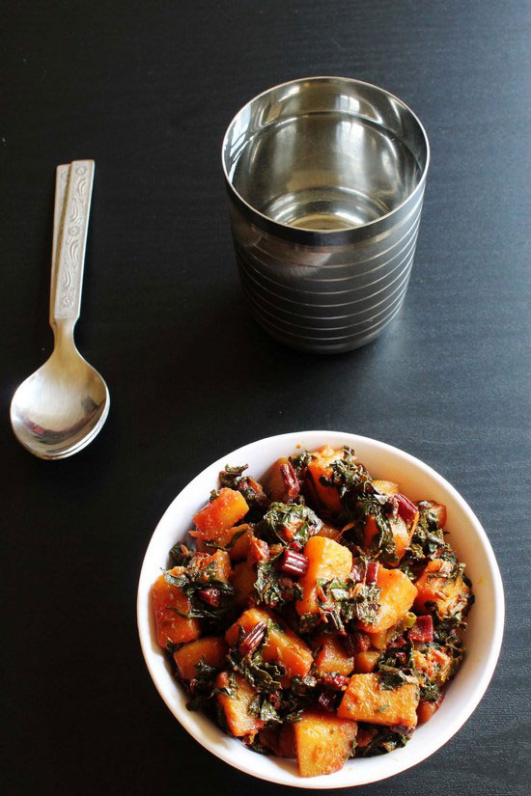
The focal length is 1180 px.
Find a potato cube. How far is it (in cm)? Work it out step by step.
Position in the image: (275, 642)
Opposite edges: (240, 617), (310, 667)
Size in the image = √((310 − 240)² + (667 − 617)²) = 86 px
True size ≈ 3.1 cm
Depth = focal length × true size / size in the image = 1180 × 3.1 / 86 = 42.5 cm
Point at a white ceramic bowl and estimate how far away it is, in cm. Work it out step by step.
Position in the image: (461, 544)
Opposite edges: (140, 585), (502, 625)
Size in the image = √((502 − 140)² + (625 − 585)²) = 364 px
True size ≈ 14.0 cm
Depth = focal length × true size / size in the image = 1180 × 14.0 / 364 = 45.4 cm
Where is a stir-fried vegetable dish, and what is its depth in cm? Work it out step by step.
Position in the image: (314, 609)
Opposite edges: (241, 467), (386, 751)
Size in the image = √((386 − 241)² + (751 − 467)²) = 319 px
True size ≈ 12.0 cm
Depth = focal length × true size / size in the image = 1180 × 12.0 / 319 = 44.4 cm
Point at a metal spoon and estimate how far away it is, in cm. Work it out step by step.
Position in the image: (66, 371)
Opposite edges: (54, 458), (77, 160)
Size in the image = √((77 − 54)² + (458 − 160)²) = 299 px
True size ≈ 14.4 cm
Depth = focal length × true size / size in the image = 1180 × 14.4 / 299 = 56.8 cm
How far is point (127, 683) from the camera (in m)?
0.497
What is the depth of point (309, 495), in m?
0.487
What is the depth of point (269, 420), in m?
0.557
